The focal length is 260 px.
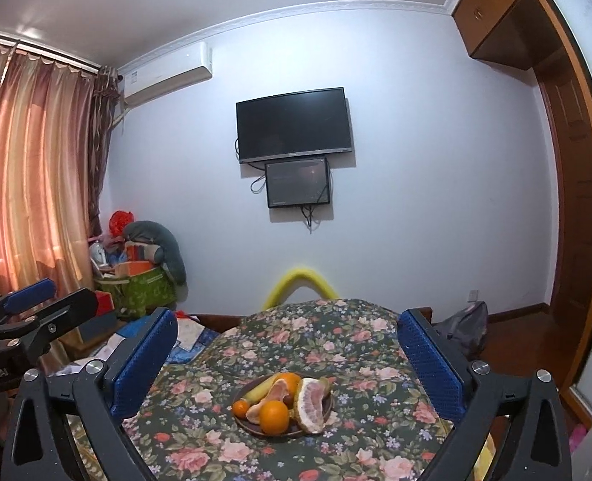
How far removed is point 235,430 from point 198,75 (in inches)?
83.40

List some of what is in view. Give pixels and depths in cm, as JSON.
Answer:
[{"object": "floral tablecloth", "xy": [294, 339], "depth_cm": 78.4}, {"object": "banana", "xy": [260, 387], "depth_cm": 47.4}, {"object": "pomelo wedge", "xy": [311, 403], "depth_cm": 39.6}]

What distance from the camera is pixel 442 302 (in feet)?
5.363

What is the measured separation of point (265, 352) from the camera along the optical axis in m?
0.744

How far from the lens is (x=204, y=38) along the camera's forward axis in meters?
1.608

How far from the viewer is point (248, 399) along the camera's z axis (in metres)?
0.437

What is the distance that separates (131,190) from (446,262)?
2508 mm

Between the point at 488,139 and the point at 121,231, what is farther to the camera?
the point at 121,231

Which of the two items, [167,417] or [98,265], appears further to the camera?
[98,265]

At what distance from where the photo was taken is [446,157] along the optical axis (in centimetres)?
148.7

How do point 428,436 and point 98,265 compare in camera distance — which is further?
point 98,265

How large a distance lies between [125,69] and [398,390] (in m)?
2.941

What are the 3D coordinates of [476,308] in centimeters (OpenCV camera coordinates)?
(115.6, 43.2, 135.1)

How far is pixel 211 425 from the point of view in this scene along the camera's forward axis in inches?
15.24

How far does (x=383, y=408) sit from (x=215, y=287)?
1.645 m

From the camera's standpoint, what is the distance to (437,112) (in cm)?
144.7

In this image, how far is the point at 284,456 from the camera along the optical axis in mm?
313

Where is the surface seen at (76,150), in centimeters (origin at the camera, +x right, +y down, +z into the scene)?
(-174.1, -71.5, 145.7)
